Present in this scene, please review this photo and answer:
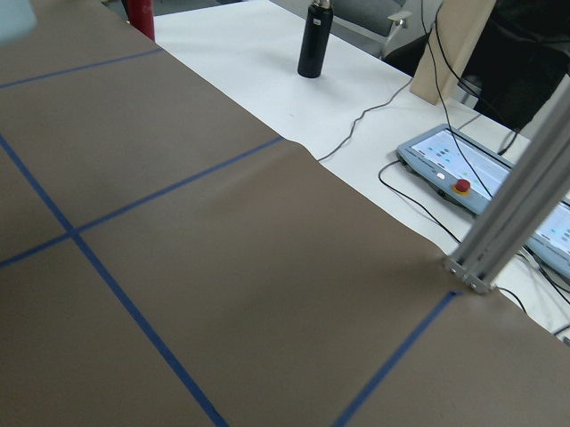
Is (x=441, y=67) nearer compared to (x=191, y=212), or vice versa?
(x=191, y=212)

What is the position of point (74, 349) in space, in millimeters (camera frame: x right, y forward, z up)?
(-229, 444, -148)

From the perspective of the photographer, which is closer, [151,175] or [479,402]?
[479,402]

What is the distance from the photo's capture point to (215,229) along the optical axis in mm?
596

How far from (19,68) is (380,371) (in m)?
0.861

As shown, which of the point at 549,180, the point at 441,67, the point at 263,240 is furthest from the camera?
the point at 441,67

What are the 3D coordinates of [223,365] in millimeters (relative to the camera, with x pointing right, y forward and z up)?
(-70, 457, -170)

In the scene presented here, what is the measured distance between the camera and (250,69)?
1.169 meters

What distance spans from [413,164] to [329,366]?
572 mm

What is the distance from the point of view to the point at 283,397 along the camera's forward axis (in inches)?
17.42

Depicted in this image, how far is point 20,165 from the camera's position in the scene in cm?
62.7

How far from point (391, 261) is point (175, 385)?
0.337 meters

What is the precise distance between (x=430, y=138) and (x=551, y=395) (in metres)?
0.650

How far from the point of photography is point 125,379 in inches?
16.97

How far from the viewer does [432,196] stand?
0.894 metres

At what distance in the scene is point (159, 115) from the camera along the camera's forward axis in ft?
2.531

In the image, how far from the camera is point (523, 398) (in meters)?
0.483

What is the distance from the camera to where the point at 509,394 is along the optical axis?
1.587 feet

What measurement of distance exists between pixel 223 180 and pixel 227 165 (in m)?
0.037

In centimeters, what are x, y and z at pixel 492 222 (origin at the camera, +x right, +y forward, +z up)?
(26.0, 51.7, -1.3)

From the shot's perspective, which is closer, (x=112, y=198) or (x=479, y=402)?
(x=479, y=402)

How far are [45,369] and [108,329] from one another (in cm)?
7.0

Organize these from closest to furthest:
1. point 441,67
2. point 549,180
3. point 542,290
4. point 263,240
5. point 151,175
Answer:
point 549,180 < point 263,240 < point 151,175 < point 542,290 < point 441,67
